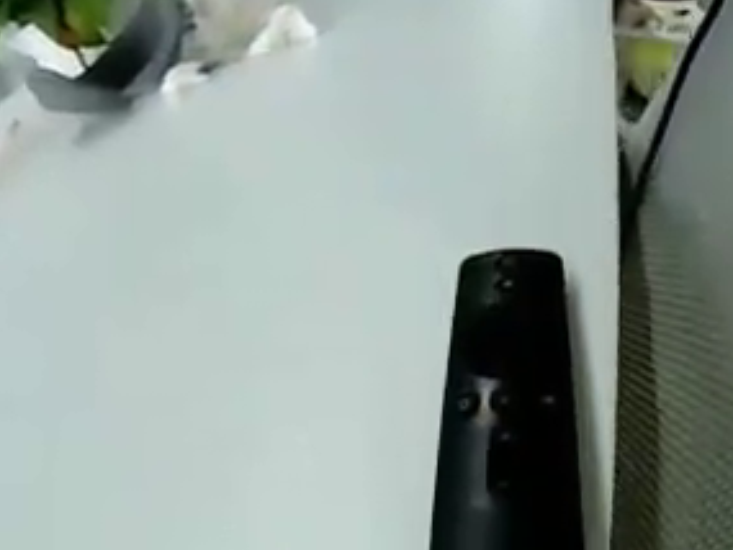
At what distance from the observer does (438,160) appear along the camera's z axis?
0.880 ft

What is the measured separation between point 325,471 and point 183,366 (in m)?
0.08

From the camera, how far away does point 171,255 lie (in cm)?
26.4

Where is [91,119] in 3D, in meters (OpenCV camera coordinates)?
(-0.297, -0.163, 0.503)

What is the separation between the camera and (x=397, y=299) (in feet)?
0.66

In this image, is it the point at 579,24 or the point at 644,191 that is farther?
the point at 579,24

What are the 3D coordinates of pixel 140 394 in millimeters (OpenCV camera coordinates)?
(-93, 44, 201)

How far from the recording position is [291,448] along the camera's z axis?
165mm

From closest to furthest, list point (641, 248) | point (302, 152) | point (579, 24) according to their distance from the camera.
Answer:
point (641, 248)
point (302, 152)
point (579, 24)

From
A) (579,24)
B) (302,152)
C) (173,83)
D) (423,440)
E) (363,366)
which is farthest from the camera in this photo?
(173,83)

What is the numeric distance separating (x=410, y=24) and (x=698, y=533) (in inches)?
18.05

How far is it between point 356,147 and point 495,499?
0.23 m

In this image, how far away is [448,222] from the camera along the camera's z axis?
22.9cm

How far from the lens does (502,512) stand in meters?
0.10

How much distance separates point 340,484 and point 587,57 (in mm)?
330

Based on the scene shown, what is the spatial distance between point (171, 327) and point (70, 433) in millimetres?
63

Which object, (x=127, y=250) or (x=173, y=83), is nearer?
(x=127, y=250)

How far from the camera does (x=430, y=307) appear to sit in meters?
0.20

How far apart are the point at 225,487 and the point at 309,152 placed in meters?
0.20

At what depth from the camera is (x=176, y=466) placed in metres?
0.17

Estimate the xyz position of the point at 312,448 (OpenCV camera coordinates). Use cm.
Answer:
(-1.8, 5.3, 16.4)

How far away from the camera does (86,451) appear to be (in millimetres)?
187

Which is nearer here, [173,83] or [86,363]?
[86,363]
